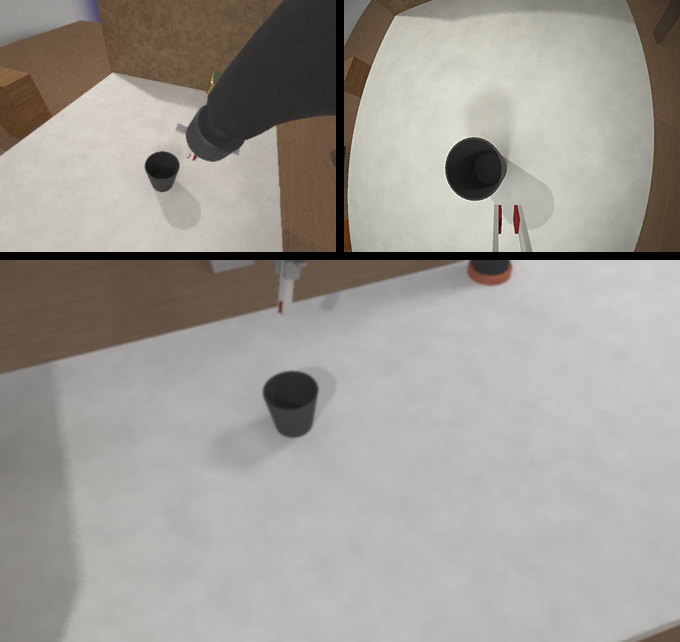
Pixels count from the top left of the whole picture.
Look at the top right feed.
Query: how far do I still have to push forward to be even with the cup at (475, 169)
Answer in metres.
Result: 0.188 metres
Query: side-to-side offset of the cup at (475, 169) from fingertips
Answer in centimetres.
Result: 4.9 centimetres left
